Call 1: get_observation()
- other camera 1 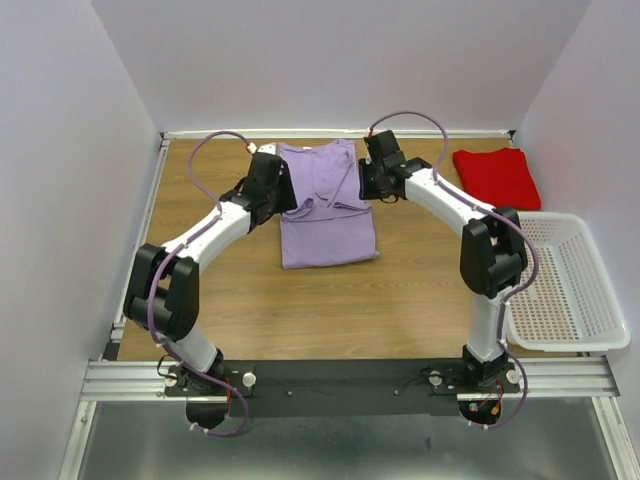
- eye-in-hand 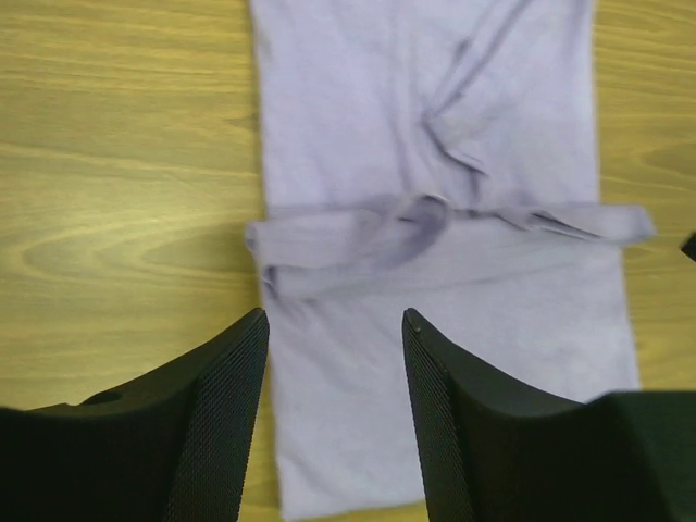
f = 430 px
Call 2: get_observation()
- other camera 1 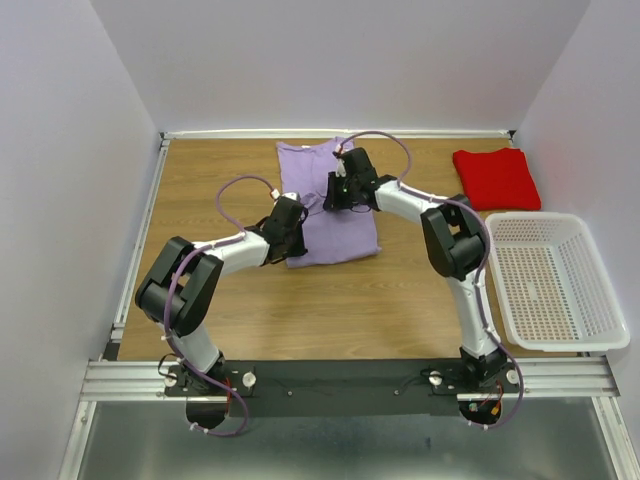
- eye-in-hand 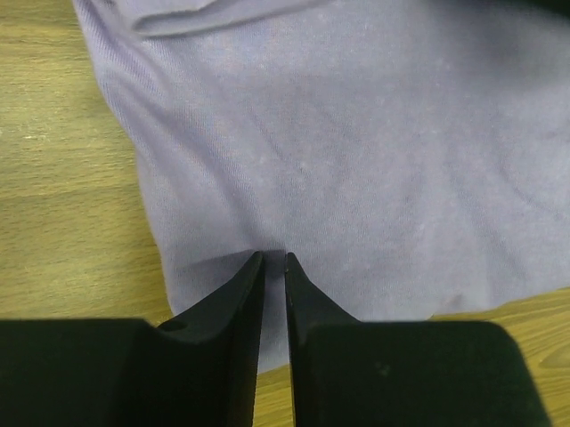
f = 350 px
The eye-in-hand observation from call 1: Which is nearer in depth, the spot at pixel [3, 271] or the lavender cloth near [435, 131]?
the spot at pixel [3, 271]

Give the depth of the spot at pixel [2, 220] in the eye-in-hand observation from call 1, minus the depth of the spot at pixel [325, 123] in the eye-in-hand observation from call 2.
2.7 inches

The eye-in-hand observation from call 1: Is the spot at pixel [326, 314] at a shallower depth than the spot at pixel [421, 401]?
nope

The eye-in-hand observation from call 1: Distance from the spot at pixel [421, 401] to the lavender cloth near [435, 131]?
7.9 inches

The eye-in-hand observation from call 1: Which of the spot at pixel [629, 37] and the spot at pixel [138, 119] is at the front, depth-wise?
the spot at pixel [138, 119]

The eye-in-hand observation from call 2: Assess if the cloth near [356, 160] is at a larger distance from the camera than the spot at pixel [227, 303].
yep

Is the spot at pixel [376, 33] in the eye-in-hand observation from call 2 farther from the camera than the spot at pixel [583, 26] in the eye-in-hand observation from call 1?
nope

